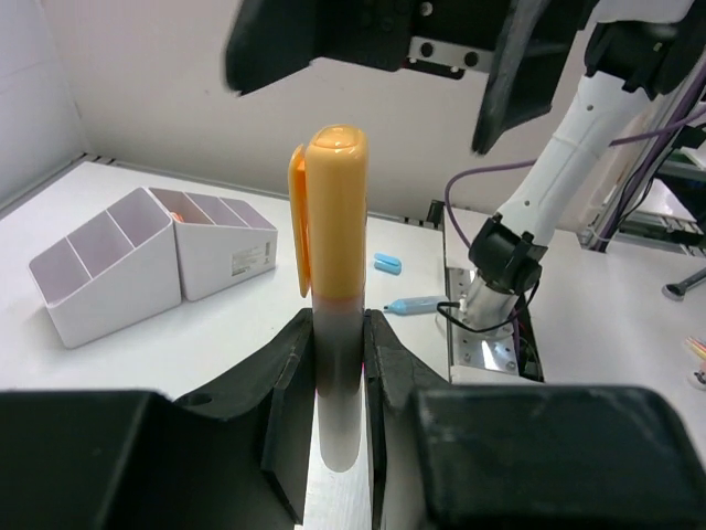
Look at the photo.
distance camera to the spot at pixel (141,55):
75.8 cm
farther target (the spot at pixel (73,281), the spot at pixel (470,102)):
The spot at pixel (470,102)
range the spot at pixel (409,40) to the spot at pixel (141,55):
75.5 cm
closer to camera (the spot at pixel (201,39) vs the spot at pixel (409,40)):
The spot at pixel (409,40)
